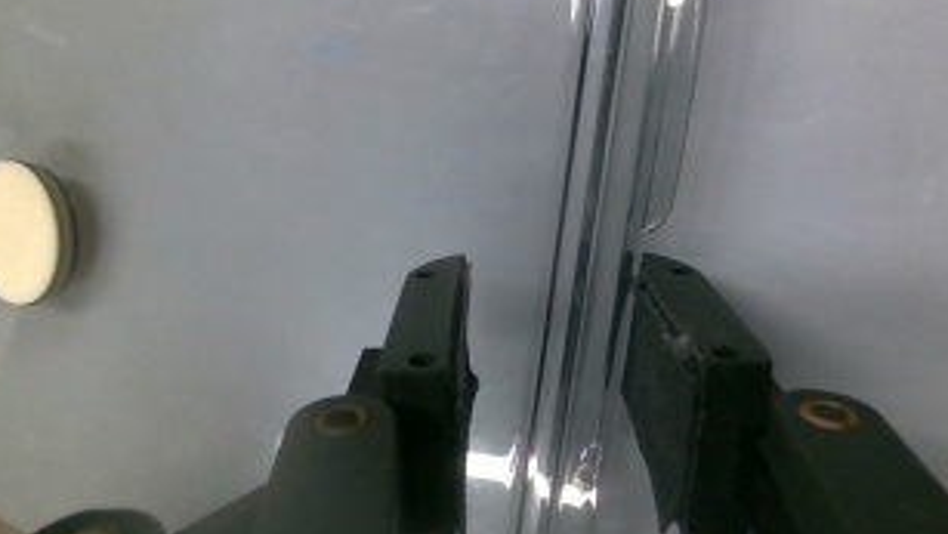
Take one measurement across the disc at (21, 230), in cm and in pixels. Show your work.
True size ≈ 3.5 cm
Endpoints: (21, 162), (21, 304)
Apparent size = 304 - 162 = 142 px
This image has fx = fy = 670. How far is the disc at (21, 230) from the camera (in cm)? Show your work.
Depth = focal length * true size / apparent size = 670 * 3.5 / 142 = 16.5 cm
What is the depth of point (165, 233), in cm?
15.4
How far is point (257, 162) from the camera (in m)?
0.14
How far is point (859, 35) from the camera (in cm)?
9.6
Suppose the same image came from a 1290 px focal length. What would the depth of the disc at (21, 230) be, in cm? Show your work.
Depth = focal length * true size / apparent size = 1290 * 3.5 / 142 = 31.8 cm
